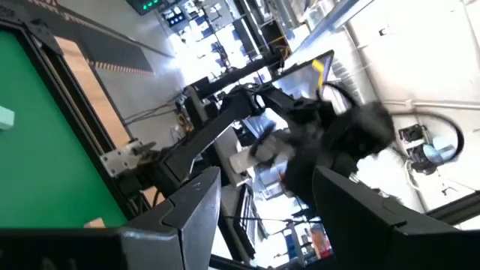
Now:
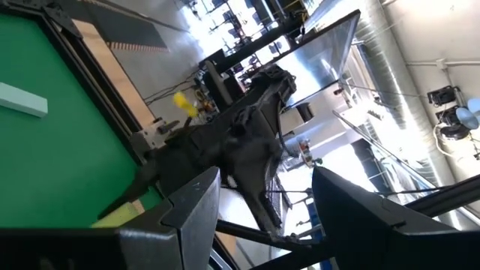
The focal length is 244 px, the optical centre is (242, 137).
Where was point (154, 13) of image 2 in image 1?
[143, 38]
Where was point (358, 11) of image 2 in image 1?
[331, 51]
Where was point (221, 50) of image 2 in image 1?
[206, 77]
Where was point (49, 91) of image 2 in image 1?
[18, 103]
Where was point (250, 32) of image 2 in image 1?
[236, 63]
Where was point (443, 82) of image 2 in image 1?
[412, 120]
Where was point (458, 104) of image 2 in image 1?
[426, 142]
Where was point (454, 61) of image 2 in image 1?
[420, 102]
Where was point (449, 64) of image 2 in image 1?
[416, 104]
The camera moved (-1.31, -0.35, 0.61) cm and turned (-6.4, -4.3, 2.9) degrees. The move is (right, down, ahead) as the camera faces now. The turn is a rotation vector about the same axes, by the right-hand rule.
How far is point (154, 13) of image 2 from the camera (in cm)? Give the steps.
Match in image 1: (143, 38)
Lens distortion: small
Without the rotation = (143, 38) rotated by (6.4, 4.3, -2.9) degrees = (154, 13)
Disparity in x = 154 − 154 = 0 px, too small to triangulate
Depth ≈ 377.6 cm
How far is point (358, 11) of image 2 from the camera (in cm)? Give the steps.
Match in image 1: (331, 51)
Lens distortion: small
Without the rotation = (331, 51) rotated by (6.4, 4.3, -2.9) degrees = (352, 10)
Disparity in x = 352 − 358 = -6 px, too small to triangulate
Depth ≈ 78.8 cm
